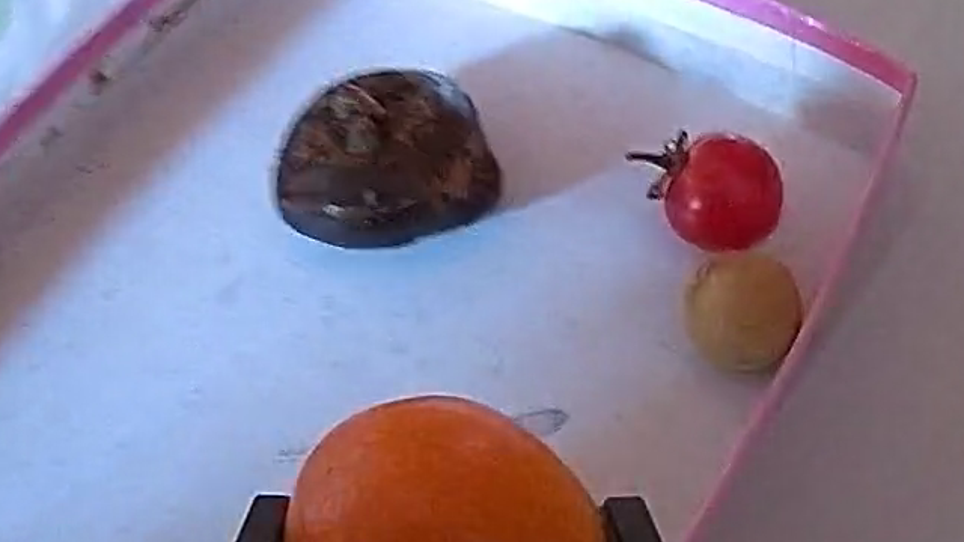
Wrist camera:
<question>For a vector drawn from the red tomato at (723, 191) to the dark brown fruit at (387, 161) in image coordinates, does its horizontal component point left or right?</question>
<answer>left</answer>
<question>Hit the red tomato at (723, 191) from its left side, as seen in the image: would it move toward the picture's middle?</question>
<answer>no</answer>
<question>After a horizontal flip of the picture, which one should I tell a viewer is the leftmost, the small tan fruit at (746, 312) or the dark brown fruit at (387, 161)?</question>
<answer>the small tan fruit</answer>
